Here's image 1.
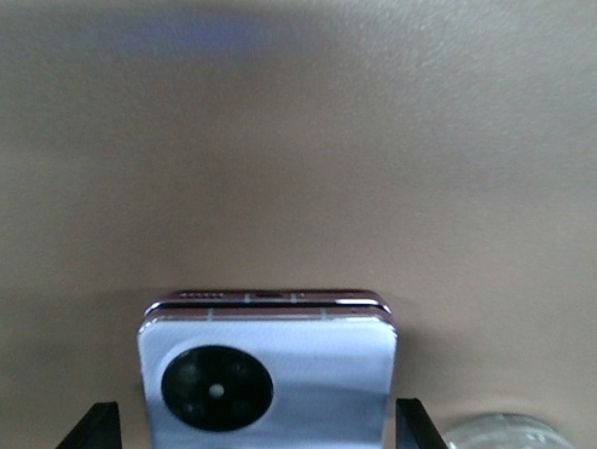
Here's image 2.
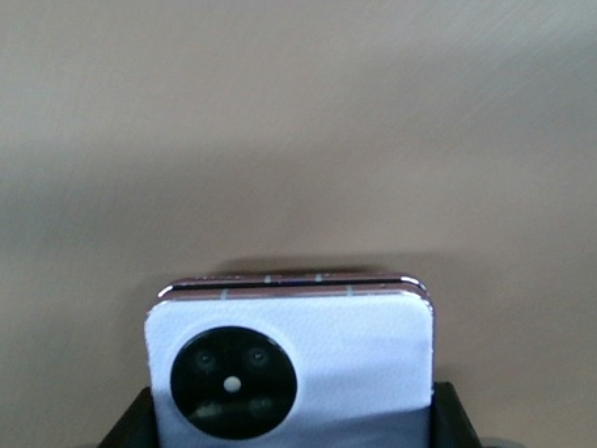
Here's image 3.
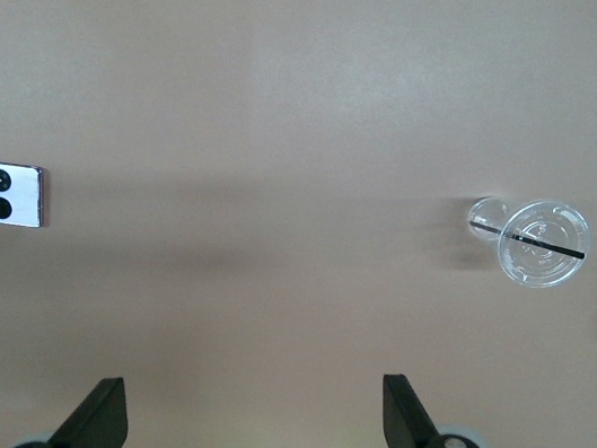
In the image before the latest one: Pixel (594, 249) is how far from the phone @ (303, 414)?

About 99 mm.

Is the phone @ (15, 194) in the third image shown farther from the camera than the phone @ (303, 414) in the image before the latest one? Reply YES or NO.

YES.

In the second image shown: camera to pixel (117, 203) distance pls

About 149 mm.

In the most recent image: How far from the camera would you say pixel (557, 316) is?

About 644 mm.

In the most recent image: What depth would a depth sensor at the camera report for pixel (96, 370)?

About 666 mm.

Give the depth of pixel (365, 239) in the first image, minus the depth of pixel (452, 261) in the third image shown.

-495 mm.

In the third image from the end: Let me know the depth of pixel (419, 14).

About 112 mm.

